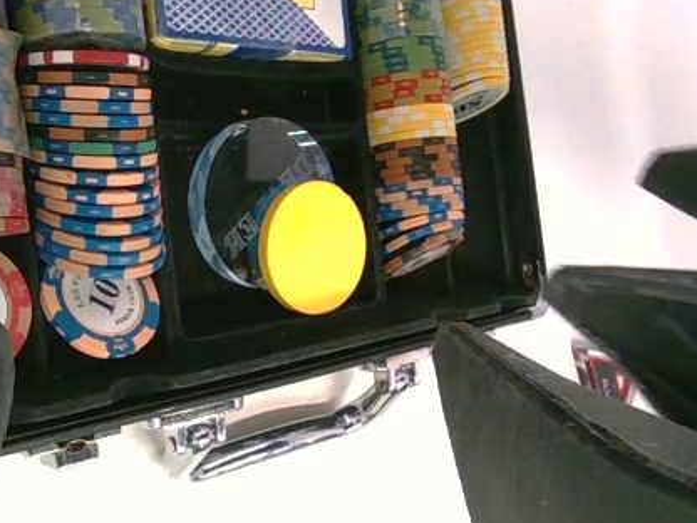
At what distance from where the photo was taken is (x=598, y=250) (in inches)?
18.66

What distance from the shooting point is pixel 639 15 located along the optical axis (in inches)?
20.95

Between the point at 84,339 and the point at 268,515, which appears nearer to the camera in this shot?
the point at 84,339

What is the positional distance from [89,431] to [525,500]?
0.427 feet

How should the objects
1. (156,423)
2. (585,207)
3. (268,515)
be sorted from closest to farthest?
(156,423)
(268,515)
(585,207)

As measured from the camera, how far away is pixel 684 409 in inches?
7.77

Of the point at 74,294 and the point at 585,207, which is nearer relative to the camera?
the point at 74,294

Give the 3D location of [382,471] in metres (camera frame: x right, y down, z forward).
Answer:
(0.014, 0.094, 0.331)

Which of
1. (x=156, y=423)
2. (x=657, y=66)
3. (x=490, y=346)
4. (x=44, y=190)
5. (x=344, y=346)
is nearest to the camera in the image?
(x=490, y=346)

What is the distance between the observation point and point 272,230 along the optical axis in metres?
0.255

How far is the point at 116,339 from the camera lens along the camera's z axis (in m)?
0.209

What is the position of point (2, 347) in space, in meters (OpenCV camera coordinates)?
(-0.068, 0.017, 0.133)

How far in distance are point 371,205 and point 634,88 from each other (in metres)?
0.301

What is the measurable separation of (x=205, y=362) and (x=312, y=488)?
104 mm

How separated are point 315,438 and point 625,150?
12.75 inches

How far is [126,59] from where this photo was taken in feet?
0.654

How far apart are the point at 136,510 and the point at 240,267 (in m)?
0.093

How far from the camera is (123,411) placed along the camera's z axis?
0.672ft

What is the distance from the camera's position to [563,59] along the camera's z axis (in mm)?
461

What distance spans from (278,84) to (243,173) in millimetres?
54

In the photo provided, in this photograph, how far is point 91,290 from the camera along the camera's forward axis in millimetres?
210

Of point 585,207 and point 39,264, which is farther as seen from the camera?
point 585,207

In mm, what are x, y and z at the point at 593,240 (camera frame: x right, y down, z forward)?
(147, -13, 470)
